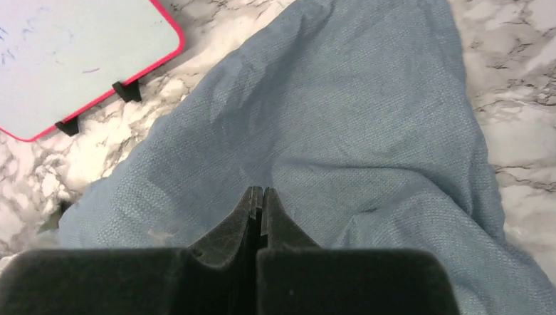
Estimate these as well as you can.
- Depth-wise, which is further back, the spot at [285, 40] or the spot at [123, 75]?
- The spot at [123, 75]
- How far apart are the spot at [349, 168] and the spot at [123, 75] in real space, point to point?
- 33.0 centimetres
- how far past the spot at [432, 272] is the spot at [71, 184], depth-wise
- 51.2 centimetres
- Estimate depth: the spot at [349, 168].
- 32.9 centimetres
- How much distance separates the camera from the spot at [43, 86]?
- 44.8 centimetres
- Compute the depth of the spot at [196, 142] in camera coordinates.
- 27.6 centimetres
